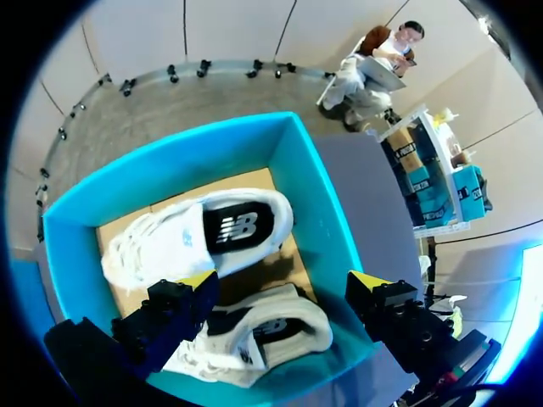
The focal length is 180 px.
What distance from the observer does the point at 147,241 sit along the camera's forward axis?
142mm

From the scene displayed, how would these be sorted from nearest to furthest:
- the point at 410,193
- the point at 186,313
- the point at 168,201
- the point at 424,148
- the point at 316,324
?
1. the point at 186,313
2. the point at 316,324
3. the point at 168,201
4. the point at 424,148
5. the point at 410,193

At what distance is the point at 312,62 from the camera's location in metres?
1.345

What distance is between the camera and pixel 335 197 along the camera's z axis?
16.5 centimetres

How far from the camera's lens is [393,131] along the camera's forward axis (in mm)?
980

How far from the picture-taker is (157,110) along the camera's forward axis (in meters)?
1.009

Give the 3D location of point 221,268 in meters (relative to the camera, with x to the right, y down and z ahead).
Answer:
(-0.061, 0.059, 0.162)

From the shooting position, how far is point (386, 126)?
66.18 inches

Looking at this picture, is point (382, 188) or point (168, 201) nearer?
point (168, 201)

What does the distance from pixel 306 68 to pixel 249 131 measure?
1.892 metres

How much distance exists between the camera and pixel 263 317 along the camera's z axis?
161mm

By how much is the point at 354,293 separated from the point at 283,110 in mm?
1474

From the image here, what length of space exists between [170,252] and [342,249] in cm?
16.7

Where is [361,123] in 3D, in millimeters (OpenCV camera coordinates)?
(672, -732, 1310)

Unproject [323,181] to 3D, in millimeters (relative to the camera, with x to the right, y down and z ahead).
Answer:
(38, -26, 166)

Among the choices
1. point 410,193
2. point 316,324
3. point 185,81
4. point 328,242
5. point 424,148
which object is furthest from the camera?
point 185,81

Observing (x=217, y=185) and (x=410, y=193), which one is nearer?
(x=217, y=185)

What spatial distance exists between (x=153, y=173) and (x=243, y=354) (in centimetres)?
22.4

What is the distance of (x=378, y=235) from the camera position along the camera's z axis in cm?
34.5

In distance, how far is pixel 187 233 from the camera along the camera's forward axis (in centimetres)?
14.1

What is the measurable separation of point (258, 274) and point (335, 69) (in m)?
2.093

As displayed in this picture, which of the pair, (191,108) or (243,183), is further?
(191,108)

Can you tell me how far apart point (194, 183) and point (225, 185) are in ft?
0.164
